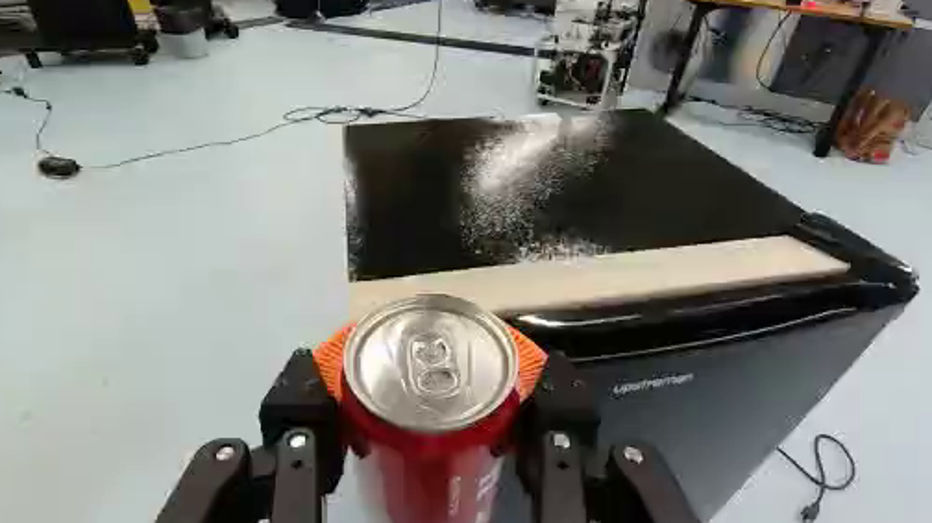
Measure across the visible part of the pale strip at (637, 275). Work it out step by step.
Physical size ≈ 42.8 cm
Opposite edges: (349, 306), (829, 255)
Apparent size = √((829 − 349)² + (306 − 255)²) = 483 px
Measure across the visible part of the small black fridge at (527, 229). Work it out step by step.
Physical size ≈ 62.3 cm
Opposite edges: (350, 127), (819, 398)
Apparent size = √((819 − 350)² + (398 − 127)²) = 542 px
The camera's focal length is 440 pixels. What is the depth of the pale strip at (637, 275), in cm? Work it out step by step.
Depth = focal length × physical size / apparent size = 440 × 42.8 / 483 = 39.0 cm
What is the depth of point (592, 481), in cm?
12.1
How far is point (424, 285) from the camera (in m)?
0.365
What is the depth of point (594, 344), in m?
0.337
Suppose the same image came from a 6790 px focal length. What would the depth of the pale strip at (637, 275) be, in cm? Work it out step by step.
Depth = focal length × physical size / apparent size = 6790 × 42.8 / 483 = 601.7 cm
